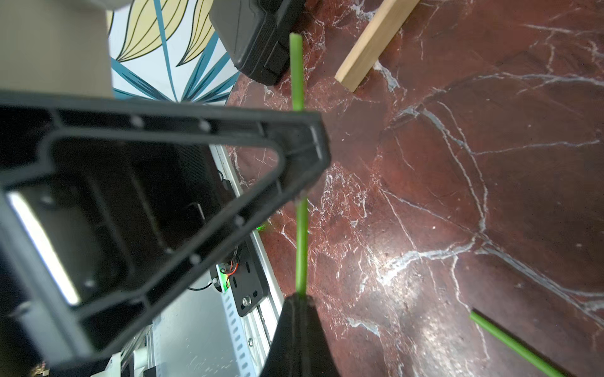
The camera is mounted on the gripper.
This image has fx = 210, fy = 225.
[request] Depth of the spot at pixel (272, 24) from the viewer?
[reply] The camera is 0.253 metres from the spot at pixel (272, 24).
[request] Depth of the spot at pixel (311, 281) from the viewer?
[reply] The camera is 0.236 metres from the spot at pixel (311, 281).
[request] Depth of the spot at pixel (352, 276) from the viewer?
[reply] The camera is 0.203 metres from the spot at pixel (352, 276).
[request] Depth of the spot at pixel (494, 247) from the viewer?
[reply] The camera is 0.137 metres from the spot at pixel (494, 247).
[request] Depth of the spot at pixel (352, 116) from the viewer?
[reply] The camera is 0.218 metres from the spot at pixel (352, 116).
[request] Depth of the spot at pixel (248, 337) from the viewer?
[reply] The camera is 0.294 metres from the spot at pixel (248, 337).
